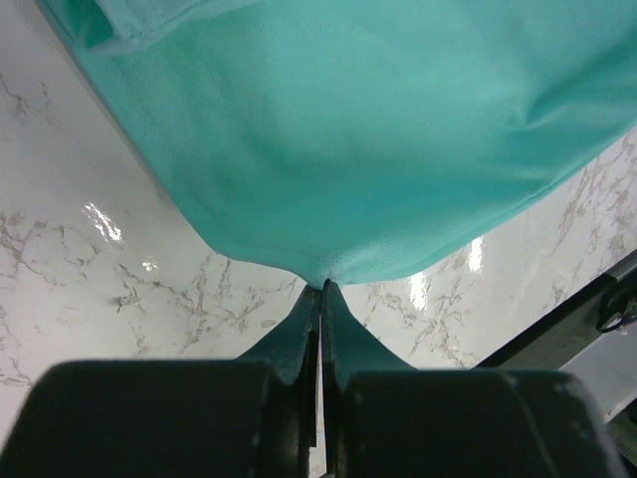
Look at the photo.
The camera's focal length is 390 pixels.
For this image, is the cloth @ (348, 129) less than 410 mm away from the camera?
Yes.
For this image, is pixel (119, 74) less than 300 mm away from the camera?
Yes.
For this image, is pixel (535, 334) less than 200 mm away from the camera?
No.
For this image, is pixel (349, 104) less than 500 mm away from the camera?
Yes.
